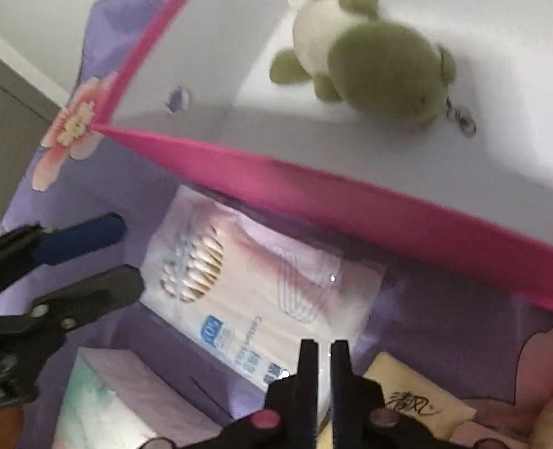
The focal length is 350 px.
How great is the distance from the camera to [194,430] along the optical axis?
0.15 meters

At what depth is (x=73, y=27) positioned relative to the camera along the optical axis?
0.57 m

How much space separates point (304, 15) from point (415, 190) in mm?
122

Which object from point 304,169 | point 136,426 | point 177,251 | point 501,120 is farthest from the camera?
point 177,251

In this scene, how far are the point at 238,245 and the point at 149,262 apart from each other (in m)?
0.07

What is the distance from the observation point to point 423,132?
0.593ft

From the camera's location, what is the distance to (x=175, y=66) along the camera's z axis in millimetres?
191

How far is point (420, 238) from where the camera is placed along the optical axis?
11.6 centimetres

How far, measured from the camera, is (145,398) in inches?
6.21

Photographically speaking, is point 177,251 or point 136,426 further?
point 177,251

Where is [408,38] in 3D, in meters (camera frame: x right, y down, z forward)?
(0.058, -0.090, 0.137)

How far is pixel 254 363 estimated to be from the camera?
6.77 inches

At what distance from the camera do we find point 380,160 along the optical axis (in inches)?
7.38

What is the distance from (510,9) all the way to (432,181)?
5.14 inches

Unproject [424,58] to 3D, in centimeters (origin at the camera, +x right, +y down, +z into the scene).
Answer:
(6.5, -7.9, 13.7)

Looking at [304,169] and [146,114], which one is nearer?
[304,169]

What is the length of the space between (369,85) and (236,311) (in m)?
0.13
